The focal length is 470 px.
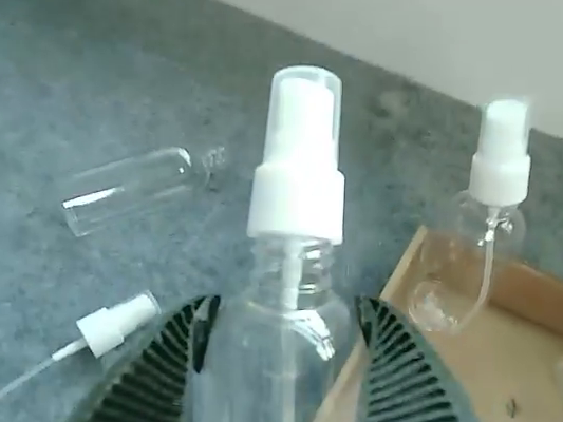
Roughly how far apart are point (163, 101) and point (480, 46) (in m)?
0.260

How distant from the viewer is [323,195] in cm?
11.2

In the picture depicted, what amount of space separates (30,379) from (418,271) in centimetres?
22.3

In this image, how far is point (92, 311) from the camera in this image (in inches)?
11.20

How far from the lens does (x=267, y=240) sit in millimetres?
110

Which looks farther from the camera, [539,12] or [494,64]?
[494,64]

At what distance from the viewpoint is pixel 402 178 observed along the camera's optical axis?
1.140 feet

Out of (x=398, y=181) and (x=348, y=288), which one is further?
(x=398, y=181)

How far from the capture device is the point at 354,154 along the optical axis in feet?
1.196

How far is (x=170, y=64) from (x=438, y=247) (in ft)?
0.990

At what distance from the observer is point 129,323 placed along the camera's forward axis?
26.5 cm

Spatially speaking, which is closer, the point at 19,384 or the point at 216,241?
the point at 19,384

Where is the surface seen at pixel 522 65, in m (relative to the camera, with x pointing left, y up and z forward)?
(-0.182, 0.110, 0.354)

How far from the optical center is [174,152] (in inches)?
14.52

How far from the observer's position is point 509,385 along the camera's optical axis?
25.1 centimetres

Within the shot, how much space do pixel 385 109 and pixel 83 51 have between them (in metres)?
0.284

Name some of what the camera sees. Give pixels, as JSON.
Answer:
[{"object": "held bottle", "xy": [275, 382]}]

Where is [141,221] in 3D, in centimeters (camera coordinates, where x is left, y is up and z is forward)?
(9.5, -0.7, 32.6)
